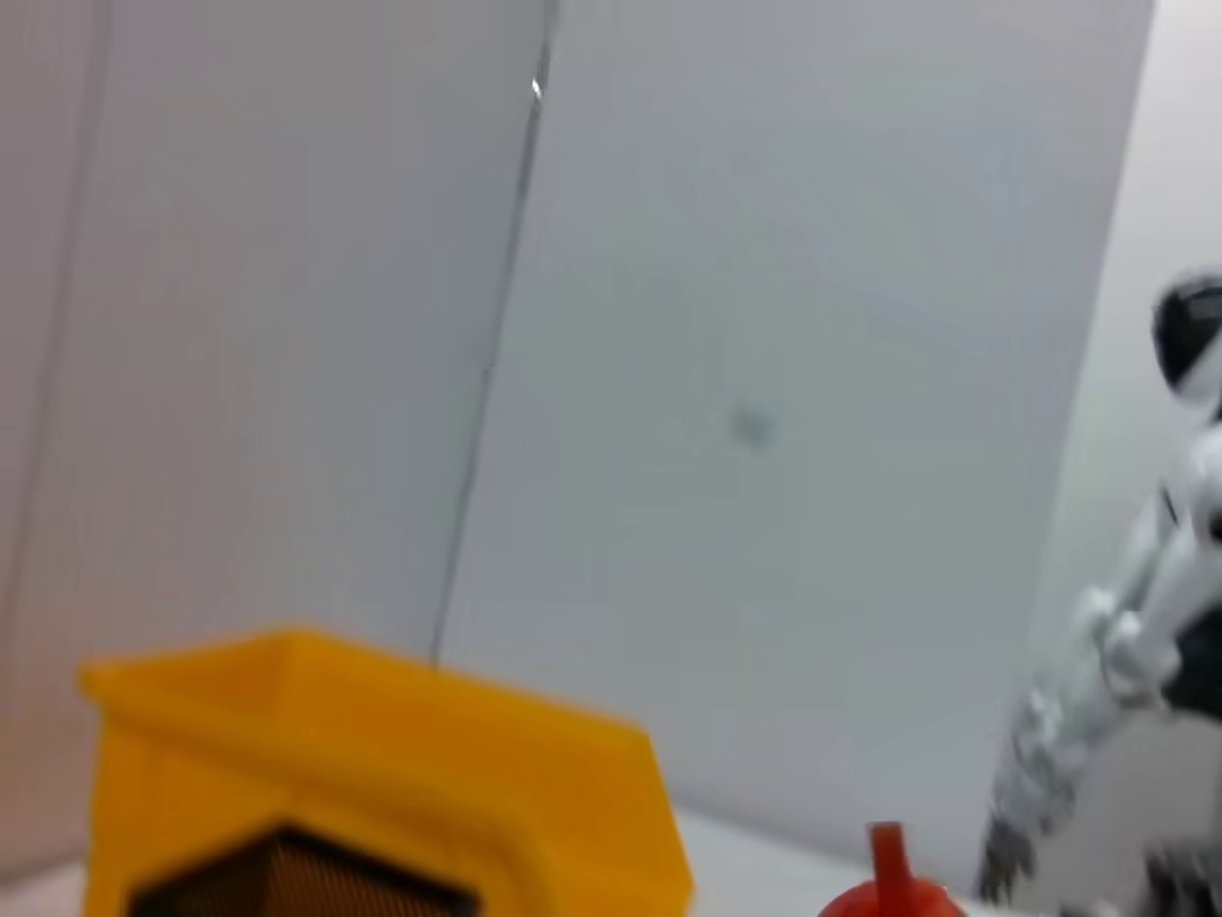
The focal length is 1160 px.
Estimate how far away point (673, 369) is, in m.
0.824
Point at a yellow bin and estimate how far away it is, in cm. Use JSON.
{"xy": [291, 774], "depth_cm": 40.6}
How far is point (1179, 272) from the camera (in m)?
2.430
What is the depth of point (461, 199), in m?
0.779
